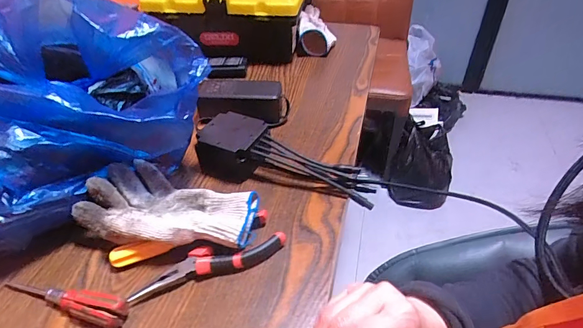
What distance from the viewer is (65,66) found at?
0.576 m

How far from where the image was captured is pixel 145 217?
375 millimetres

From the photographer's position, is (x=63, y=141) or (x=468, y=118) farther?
(x=468, y=118)

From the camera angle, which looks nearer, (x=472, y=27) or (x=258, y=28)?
(x=258, y=28)

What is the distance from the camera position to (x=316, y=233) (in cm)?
41.4

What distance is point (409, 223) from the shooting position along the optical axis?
1.265 meters

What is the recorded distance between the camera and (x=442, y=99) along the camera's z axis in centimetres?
162.8

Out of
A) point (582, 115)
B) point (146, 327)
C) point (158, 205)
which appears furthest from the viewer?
point (582, 115)

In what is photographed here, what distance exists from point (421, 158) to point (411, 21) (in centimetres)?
48.1

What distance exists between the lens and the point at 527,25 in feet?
5.094

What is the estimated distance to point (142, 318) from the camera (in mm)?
344

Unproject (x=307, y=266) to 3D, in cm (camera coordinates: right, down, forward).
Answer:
(1.7, 10.6, 38.2)

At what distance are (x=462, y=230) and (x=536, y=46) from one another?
0.942 m

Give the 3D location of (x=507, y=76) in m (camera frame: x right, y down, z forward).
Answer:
(0.962, -0.389, 1.638)

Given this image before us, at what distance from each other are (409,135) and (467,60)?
659 mm

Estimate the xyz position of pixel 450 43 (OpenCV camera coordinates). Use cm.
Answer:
(65.5, -49.6, 151.1)

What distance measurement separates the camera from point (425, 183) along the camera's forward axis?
1227 millimetres

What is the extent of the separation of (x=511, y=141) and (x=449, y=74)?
38.0 centimetres

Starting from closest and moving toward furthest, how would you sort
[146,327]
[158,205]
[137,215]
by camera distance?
[146,327]
[137,215]
[158,205]

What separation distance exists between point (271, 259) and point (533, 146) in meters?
1.491

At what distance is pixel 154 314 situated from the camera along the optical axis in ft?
1.144

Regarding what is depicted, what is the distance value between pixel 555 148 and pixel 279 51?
132.4 centimetres

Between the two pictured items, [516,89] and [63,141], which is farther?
[516,89]
